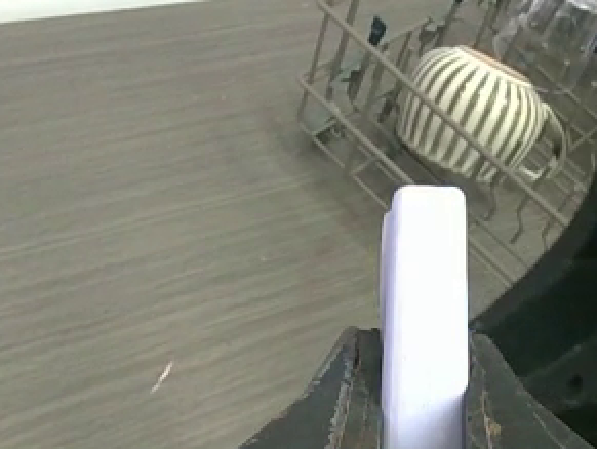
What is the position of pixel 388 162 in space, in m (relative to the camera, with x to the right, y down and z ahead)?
(0.069, -0.046, 0.603)

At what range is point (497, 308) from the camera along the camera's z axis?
29.9 cm

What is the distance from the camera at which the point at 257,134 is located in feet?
2.148

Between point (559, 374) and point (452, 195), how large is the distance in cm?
15.2

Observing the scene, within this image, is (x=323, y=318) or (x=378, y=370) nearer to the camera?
(x=378, y=370)

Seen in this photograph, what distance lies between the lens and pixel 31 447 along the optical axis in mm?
490

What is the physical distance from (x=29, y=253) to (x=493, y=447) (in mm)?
513

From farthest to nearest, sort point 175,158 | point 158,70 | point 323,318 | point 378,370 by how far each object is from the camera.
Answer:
point 158,70 → point 175,158 → point 323,318 → point 378,370

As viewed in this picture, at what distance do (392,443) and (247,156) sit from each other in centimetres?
54.6

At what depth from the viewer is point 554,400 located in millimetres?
249

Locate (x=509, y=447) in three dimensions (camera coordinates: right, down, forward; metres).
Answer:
(0.023, 0.025, 0.086)

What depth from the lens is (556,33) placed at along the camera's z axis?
64.9 centimetres

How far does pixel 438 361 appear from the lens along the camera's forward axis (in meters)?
0.108

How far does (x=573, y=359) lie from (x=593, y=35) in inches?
18.75

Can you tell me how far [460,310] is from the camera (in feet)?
0.370

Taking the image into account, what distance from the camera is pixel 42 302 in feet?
1.785

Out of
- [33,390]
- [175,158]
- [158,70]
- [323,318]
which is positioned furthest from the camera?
[158,70]

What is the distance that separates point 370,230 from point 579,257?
354mm

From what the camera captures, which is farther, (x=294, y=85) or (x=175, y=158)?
(x=294, y=85)

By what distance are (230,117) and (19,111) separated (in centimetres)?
15.1

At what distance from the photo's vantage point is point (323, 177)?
2.104 ft

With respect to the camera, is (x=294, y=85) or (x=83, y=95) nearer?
(x=83, y=95)

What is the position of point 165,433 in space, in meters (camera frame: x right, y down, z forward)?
(-0.079, 0.127, 0.505)
